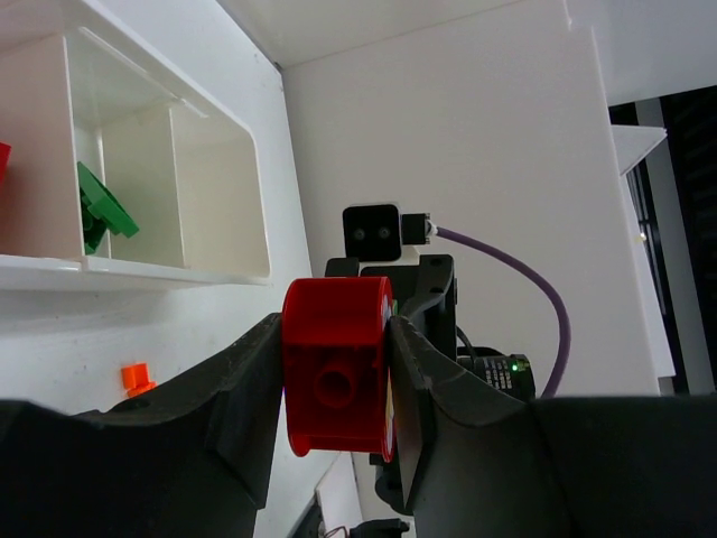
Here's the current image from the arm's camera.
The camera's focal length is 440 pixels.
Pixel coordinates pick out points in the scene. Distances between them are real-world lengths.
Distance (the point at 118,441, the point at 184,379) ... 46 millimetres
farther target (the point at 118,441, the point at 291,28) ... the point at 291,28
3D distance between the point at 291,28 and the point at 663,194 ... 3547 millimetres
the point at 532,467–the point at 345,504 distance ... 795 millimetres
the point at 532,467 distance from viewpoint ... 37 millimetres
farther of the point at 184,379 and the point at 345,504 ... the point at 345,504
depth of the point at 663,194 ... 3303 millimetres
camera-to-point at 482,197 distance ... 758 millimetres
